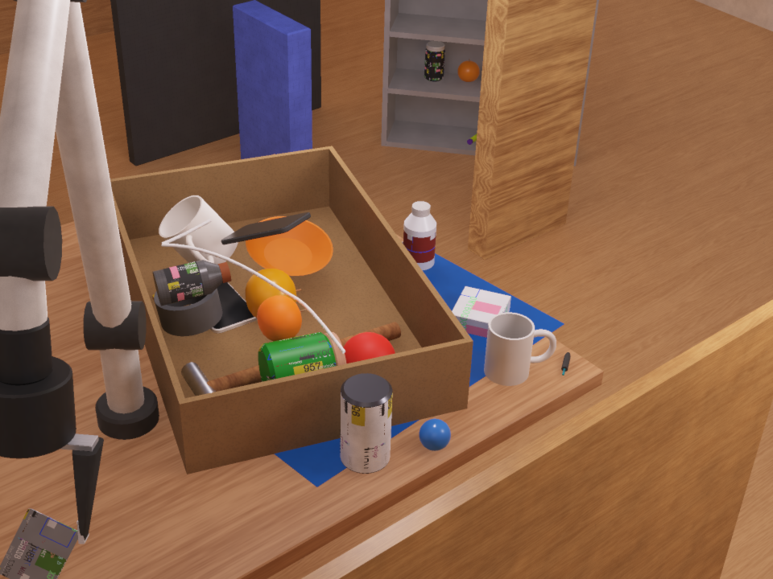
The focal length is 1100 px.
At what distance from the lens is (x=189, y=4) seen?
3242mm

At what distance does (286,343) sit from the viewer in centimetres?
152.2

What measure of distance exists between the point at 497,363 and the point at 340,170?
1.647 ft

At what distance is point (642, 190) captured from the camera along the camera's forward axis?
3.349 metres

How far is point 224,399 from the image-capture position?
1.390 metres

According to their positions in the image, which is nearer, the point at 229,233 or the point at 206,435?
the point at 206,435

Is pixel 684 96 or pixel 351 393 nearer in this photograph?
pixel 351 393

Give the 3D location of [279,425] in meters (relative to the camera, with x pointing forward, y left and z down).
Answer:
(1.447, 0.141, 0.178)

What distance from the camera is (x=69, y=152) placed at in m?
1.212

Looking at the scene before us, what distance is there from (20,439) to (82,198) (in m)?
0.380

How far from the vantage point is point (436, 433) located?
146.0 cm

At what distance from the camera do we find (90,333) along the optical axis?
4.575 ft

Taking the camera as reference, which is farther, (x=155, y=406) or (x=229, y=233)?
(x=229, y=233)

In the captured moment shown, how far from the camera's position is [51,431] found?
38.07 inches

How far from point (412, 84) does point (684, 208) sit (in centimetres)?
91.3

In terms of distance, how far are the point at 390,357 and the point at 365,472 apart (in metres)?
0.154

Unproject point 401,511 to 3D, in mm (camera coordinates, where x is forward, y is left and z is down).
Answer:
(2228, -30, 449)

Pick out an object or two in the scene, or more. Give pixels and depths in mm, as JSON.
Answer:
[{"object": "can", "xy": [365, 423], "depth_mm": 1391}, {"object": "mug", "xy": [513, 348], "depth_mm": 1564}]
